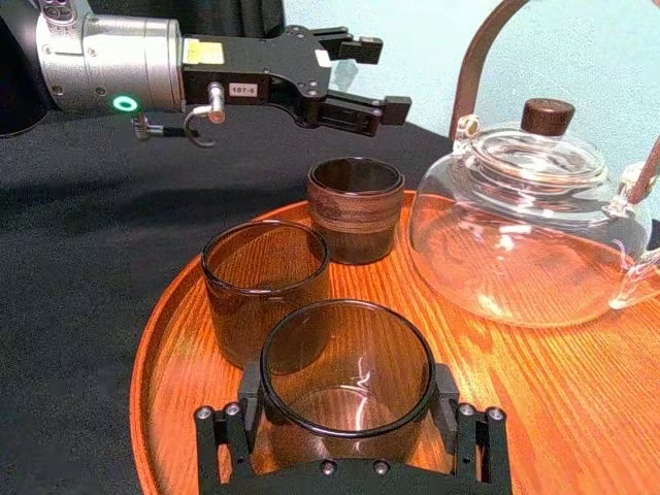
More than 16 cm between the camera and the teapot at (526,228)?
yes
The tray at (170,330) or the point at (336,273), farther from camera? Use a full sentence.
Of the two, the tray at (170,330) and the point at (336,273), the farther is the point at (336,273).
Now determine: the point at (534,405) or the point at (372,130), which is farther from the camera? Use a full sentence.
Out of the point at (534,405) and the point at (372,130), the one further from the camera is the point at (372,130).
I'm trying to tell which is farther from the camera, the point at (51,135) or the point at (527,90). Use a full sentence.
When the point at (51,135) and the point at (527,90) are compared by camera distance, the farther is the point at (51,135).
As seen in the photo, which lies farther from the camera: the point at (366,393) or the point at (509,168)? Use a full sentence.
Of the pair the point at (366,393) and the point at (509,168), the one farther out is the point at (509,168).
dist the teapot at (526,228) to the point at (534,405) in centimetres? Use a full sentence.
Measured point to point, the teapot at (526,228) and the point at (534,405) are 9.4 cm apart.
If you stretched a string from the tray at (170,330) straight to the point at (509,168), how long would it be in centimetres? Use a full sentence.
In the real scene, the tray at (170,330) and the point at (509,168) are separated by 22.1 cm, point to point.
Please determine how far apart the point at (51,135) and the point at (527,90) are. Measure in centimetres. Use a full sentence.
distance from the point at (51,135) to the point at (527,90) is roughly 63.6 cm
